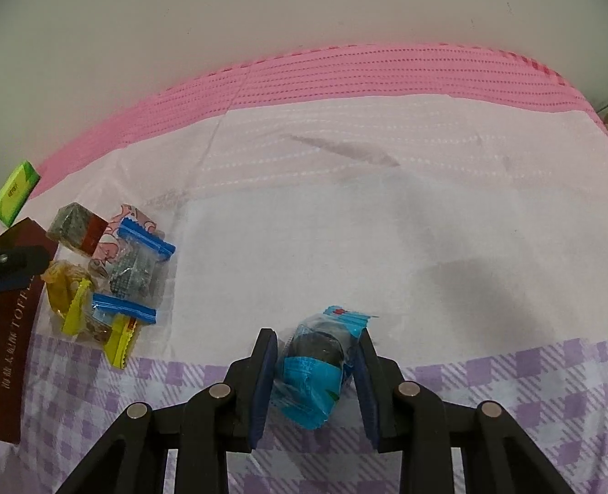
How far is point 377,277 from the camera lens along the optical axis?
0.432 ft

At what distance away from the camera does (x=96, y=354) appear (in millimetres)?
137

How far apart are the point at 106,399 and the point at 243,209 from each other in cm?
14.7

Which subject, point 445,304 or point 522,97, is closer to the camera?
point 445,304

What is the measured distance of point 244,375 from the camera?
0.083 meters

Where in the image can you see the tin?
[8, 343]

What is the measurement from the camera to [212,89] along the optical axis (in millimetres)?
307

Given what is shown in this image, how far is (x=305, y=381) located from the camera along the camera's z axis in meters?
0.088

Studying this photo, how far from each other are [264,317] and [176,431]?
7.6 centimetres

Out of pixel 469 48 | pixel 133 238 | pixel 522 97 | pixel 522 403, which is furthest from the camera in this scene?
pixel 469 48

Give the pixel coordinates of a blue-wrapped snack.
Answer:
(314,375)

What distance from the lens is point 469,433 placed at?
2.26 inches

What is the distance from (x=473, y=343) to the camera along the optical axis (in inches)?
4.08

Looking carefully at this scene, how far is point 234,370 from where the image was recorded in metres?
0.087

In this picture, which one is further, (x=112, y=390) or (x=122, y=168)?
(x=122, y=168)

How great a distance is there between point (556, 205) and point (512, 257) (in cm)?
6.1

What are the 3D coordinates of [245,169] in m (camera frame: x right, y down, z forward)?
(-0.042, -0.056, 0.196)

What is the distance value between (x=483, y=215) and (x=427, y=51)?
25.1cm

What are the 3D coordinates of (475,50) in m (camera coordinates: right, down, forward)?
(0.207, -0.250, 0.241)
